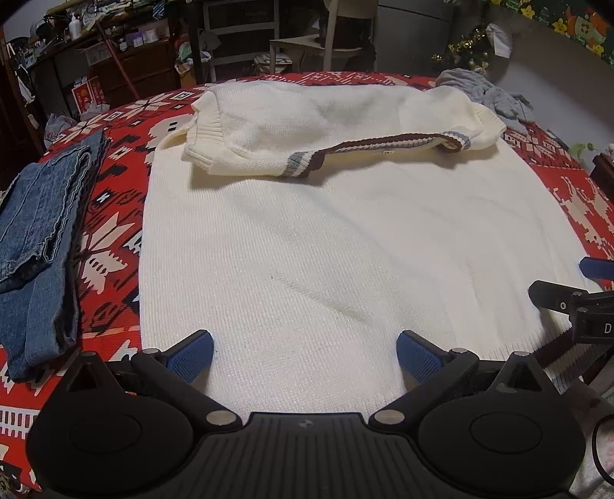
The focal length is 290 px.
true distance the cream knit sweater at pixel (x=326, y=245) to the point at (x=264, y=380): 3.7 in
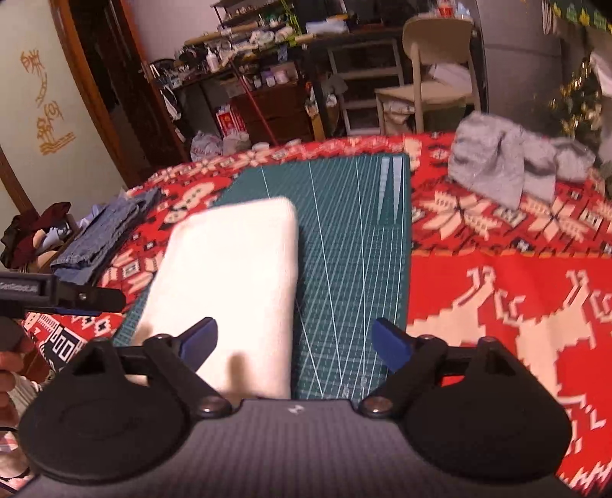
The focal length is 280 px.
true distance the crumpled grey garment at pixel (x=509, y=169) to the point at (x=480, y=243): 5.2 in
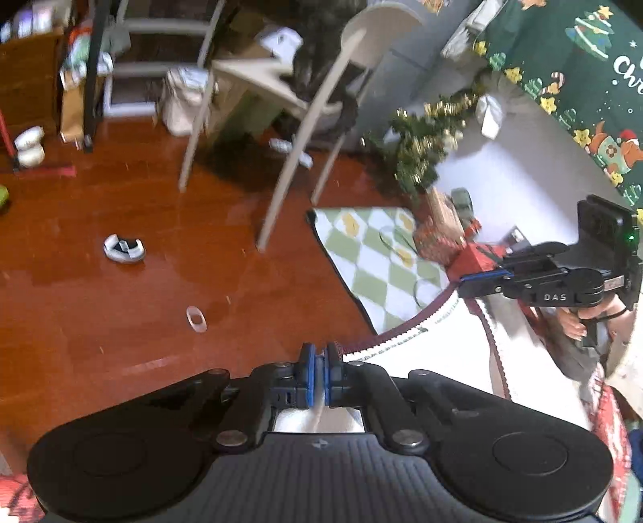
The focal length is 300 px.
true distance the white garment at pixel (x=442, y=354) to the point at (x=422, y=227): 42.9 in
